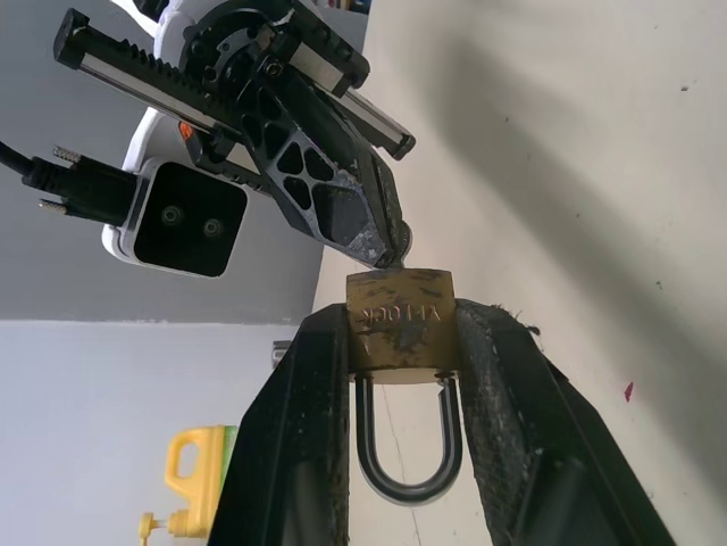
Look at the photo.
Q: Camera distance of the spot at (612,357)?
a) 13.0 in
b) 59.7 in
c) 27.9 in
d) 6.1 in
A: d
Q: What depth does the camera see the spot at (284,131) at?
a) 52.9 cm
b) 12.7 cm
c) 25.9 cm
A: b
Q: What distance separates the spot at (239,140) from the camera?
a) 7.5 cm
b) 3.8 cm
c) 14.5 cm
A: c
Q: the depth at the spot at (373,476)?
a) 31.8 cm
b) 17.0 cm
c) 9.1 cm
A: c
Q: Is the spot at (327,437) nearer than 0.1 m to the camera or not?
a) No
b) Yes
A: b
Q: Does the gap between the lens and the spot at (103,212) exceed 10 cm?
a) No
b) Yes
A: b
